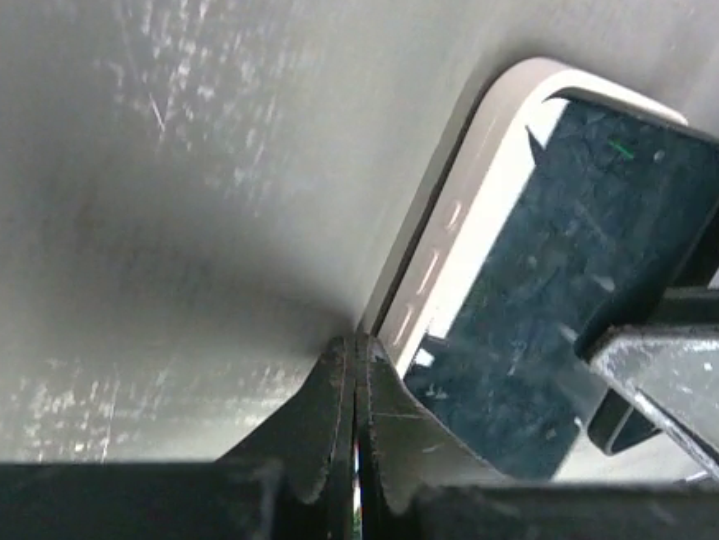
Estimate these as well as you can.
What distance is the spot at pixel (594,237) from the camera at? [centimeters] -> About 15.5 centimeters.
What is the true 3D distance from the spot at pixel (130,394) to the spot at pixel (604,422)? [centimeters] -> About 21.5 centimeters.
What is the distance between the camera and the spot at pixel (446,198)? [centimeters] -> About 13.8 centimeters.
